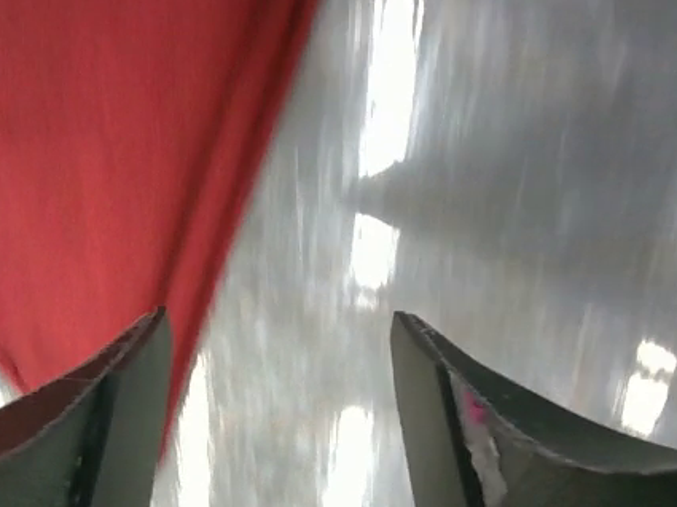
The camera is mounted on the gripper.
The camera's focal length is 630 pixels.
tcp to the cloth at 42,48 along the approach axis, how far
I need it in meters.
0.111 m
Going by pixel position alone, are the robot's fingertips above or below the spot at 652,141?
below
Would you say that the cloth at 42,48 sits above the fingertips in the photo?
yes
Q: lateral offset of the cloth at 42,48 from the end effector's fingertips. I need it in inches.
3.3 in to the left
